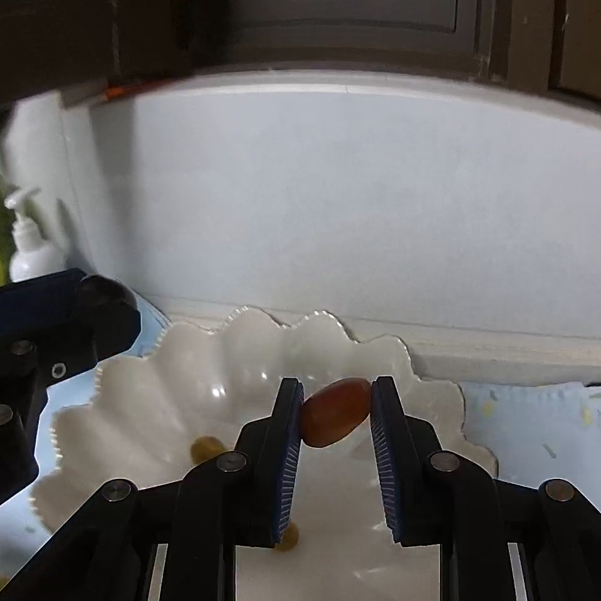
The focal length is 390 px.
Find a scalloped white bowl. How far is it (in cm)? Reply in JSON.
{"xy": [350, 598], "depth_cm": 17.2}
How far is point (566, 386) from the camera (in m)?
0.297
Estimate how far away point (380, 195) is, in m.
0.264
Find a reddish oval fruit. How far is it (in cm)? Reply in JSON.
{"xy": [336, 408], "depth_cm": 11.4}
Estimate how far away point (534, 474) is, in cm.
24.5
